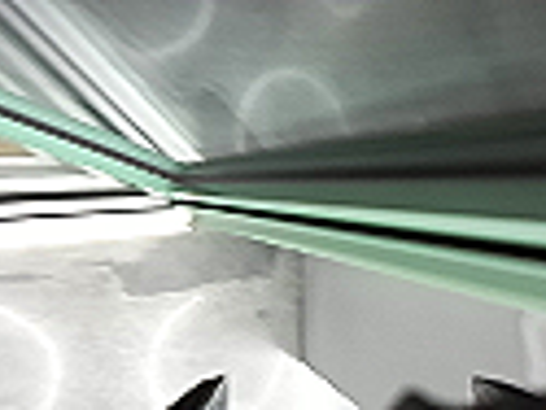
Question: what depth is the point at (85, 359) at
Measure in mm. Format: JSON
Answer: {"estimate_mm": 973}

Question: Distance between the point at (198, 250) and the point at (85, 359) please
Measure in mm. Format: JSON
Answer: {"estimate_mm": 365}

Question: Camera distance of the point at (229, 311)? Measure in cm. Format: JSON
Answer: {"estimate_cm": 111}

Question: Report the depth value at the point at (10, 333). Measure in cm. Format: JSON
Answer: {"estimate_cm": 91}

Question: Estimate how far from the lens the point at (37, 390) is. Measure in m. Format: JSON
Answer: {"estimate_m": 0.94}

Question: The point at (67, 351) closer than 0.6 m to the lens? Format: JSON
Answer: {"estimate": false}

